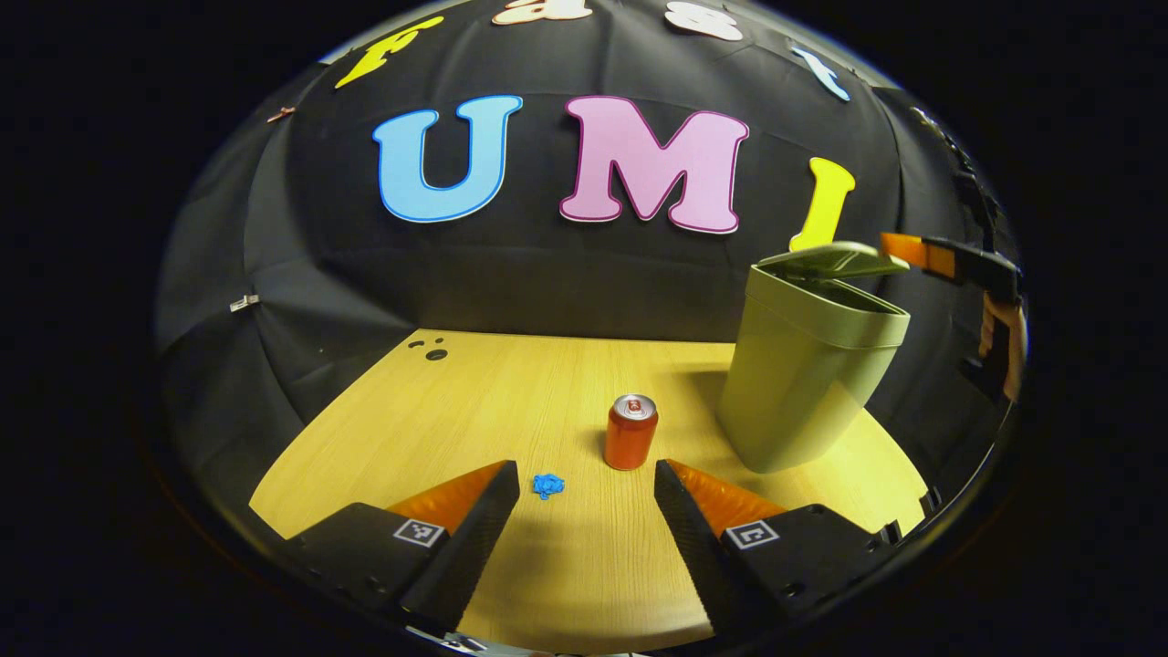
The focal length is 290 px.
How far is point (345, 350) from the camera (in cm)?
61.8
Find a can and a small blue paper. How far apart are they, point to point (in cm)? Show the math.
Can: at (634, 416), depth ~ 32.2 cm
Small blue paper: at (549, 484), depth ~ 30.6 cm
Offset in the image plane ~ 13.7 cm
Depth offset = 32.2 - 30.6 = 1.6 cm
Straight-line distance = sqrt(offset in the image plane**2 + depth offset**2) = sqrt(13.7**2 + 1.6**2) = 13.8 cm
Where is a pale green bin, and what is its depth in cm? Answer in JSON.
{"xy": [821, 331], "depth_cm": 20.6}
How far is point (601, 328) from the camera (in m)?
0.69
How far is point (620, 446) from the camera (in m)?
0.34
